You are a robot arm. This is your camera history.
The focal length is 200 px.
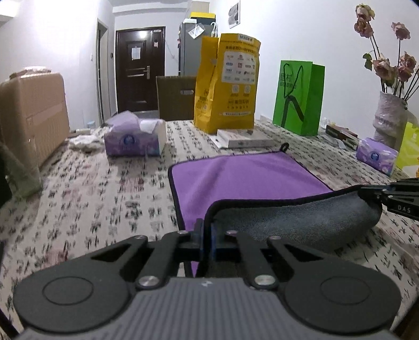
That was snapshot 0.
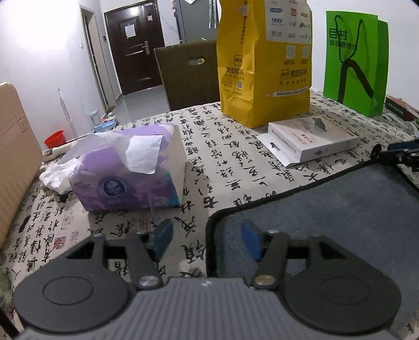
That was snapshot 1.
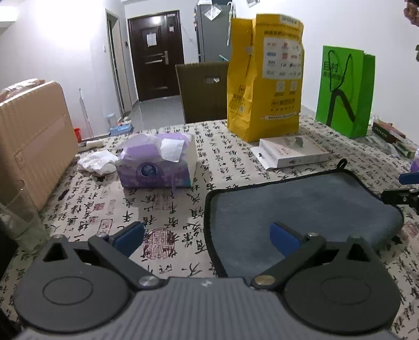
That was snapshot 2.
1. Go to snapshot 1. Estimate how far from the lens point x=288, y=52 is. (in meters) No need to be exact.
approximately 0.26 meters
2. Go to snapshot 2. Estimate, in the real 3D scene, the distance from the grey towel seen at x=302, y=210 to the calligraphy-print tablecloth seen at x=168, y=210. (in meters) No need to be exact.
approximately 0.20 meters
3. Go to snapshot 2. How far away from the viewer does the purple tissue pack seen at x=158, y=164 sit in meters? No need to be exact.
approximately 0.31 meters
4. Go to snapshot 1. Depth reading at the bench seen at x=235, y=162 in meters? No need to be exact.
approximately 0.28 meters
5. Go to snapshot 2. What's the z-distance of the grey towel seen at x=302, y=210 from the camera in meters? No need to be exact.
approximately 0.26 meters
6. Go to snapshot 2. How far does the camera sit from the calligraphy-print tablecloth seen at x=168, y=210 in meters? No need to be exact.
approximately 0.30 meters
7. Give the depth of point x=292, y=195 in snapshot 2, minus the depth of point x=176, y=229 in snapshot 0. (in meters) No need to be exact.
0.05 meters
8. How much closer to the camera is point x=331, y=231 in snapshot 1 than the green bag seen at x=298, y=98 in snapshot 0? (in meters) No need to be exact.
0.47 meters
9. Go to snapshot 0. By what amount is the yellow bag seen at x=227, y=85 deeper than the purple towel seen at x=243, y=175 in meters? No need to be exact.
approximately 0.16 meters
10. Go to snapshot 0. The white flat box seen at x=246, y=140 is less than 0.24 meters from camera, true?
no
